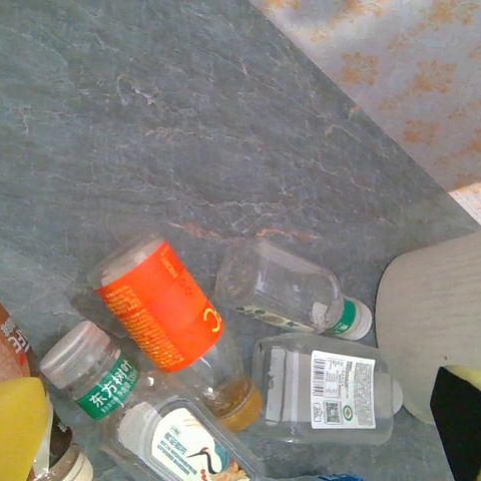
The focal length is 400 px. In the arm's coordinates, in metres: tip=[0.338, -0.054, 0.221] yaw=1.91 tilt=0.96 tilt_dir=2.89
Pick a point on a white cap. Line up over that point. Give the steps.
White cap: at (78, 351)
Where the gripper would land: (55, 375)
Gap right in the image ≈ 0.010 m
Gap up in the image ≈ 0.013 m
Image right, in the arm's axes = (cos(yaw), sin(yaw)) = (cos(1.91), sin(1.91)) = (-0.333, 0.943)
Image up, in the arm's axes = (-sin(yaw), cos(yaw)) = (-0.943, -0.333)
Move = gap right × image right + gap up × image up = 0.010 × (-0.333, 0.943) + 0.013 × (-0.943, -0.333) = (-0.016, 0.005) m
Target = tip + move = (0.338, -0.054) + (-0.016, 0.005) = (0.322, -0.049) m
Length of the move = √((-0.016)² + 0.005²) = 0.017 m
Lined up before the move (within 0.02 m)? 0.017 < 0.02, so yes
